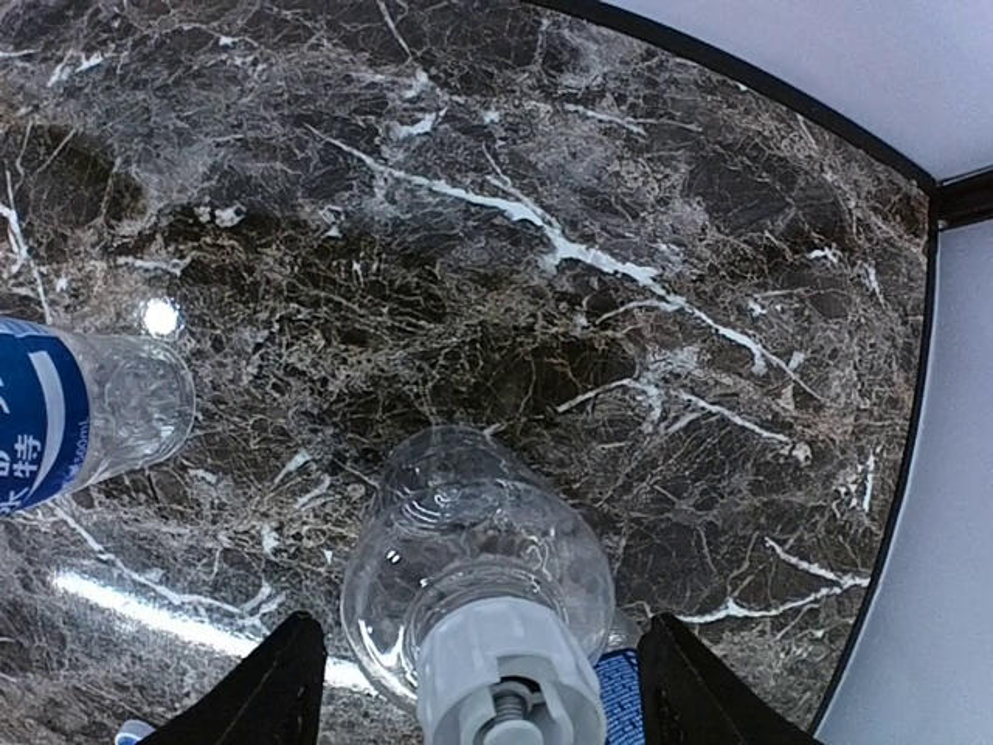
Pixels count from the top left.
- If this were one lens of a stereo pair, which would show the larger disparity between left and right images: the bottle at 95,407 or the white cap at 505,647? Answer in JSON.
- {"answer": "the white cap"}
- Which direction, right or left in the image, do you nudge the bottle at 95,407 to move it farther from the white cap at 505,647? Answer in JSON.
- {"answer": "left"}
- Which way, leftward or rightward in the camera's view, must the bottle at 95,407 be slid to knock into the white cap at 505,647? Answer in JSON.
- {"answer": "rightward"}
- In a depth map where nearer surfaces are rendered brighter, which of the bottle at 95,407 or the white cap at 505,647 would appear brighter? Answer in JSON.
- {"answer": "the white cap"}
